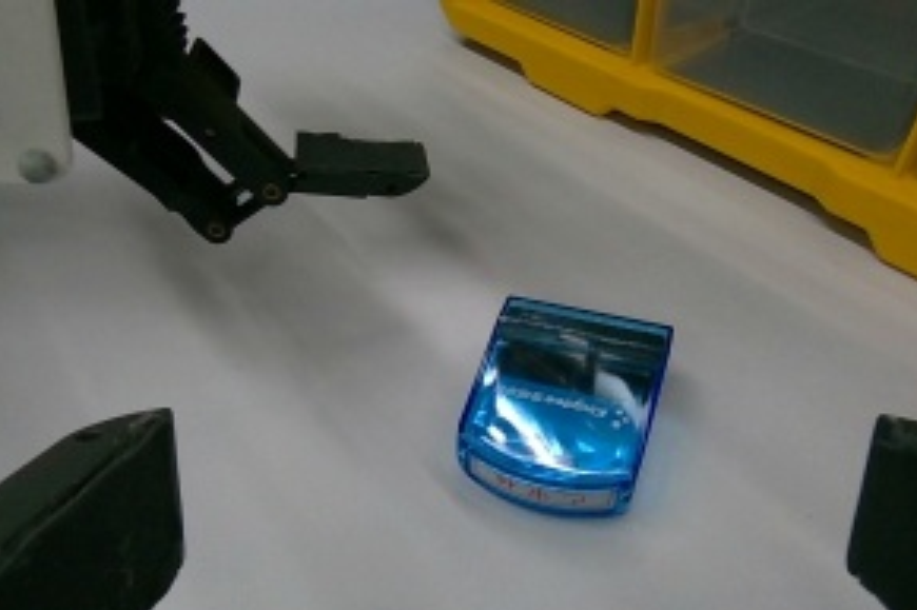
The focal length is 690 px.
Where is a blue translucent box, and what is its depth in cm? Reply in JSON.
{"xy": [561, 409], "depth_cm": 17.9}
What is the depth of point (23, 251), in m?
0.280
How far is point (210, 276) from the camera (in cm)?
26.0
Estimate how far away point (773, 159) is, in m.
0.260
